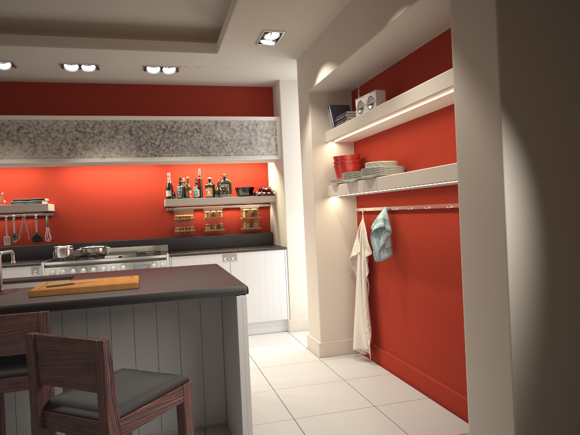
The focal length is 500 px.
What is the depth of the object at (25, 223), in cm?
594.7
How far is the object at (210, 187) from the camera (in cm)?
638.4
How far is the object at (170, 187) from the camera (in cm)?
616.1
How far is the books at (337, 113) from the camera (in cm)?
479.4
